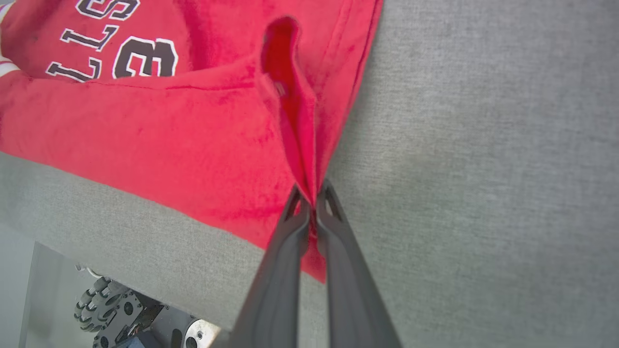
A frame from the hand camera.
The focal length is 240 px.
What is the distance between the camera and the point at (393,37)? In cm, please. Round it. 13 cm
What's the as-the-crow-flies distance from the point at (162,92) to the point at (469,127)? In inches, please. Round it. 8 in
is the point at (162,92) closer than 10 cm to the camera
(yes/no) No
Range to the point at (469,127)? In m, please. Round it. 0.12 m
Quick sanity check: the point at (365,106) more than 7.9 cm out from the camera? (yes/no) Yes
